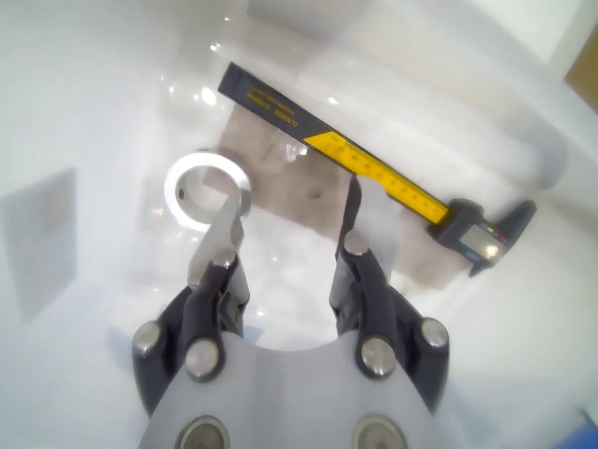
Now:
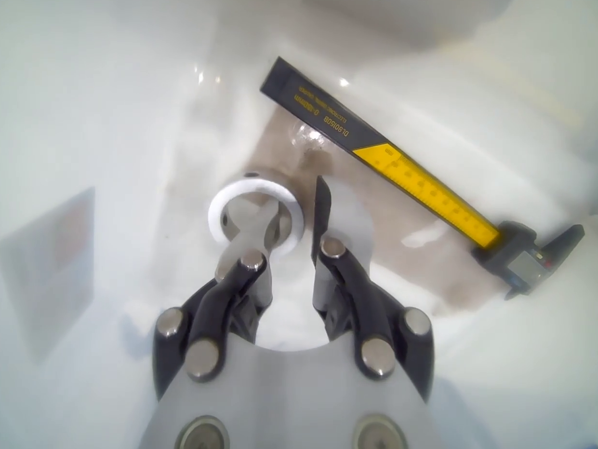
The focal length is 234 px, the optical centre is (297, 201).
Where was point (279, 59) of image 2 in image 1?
[231, 63]
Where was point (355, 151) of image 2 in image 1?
[305, 139]
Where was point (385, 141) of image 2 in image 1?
[330, 129]
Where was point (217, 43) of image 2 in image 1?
[178, 53]
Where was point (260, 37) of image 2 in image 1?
[214, 46]
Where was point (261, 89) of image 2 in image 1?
[219, 90]
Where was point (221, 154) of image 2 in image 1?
[189, 148]
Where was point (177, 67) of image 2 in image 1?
[146, 75]
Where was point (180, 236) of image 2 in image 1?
[158, 226]
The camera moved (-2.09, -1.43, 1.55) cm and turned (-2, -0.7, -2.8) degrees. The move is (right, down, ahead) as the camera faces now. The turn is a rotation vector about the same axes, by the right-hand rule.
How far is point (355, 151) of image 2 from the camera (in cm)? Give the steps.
Same point in image 1: (305, 139)
Lens distortion: small
Corrected for the turn = (305, 139) rotated by (2, 0.7, 2.8) degrees = (311, 131)
Parallax in x = 311 - 355 = -44 px
Pixels from centre = 311 - 297 = 14 px
Depth = (focal length * move right - pixels from centre * move ahead) / parallax = (234 * (-2.09) - 14 * 1.55) / (-44) = (-489.06 - 21.7) / (-44) = -510.76 / (-44) = 11.6 cm
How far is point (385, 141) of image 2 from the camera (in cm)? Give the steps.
Same point in image 1: (330, 129)
Lens distortion: small
Corrected for the turn = (330, 129) rotated by (2, 0.7, 2.8) degrees = (337, 122)
Parallax in x = 337 - 385 = -48 px
Pixels from centre = 337 - 297 = 40 px
Depth = (focal length * move right - pixels from centre * move ahead) / parallax = (234 * (-2.09) - 40 * 1.55) / (-48) = (-489.06 - 62) / (-48) = -551.06 / (-48) = 11.5 cm
